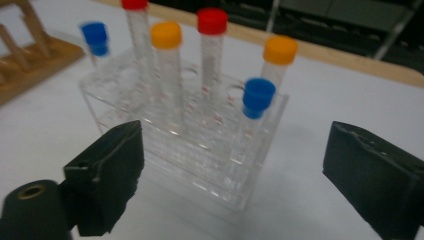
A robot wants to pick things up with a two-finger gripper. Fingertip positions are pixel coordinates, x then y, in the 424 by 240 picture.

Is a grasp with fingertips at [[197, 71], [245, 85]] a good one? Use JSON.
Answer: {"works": false, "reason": "misses"}

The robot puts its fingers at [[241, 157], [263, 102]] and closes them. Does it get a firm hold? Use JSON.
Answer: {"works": true}

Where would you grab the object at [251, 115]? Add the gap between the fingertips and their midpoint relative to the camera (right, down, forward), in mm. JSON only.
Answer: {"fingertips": [[220, 115], [280, 133]], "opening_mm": 39, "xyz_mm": [23, 3, 135]}

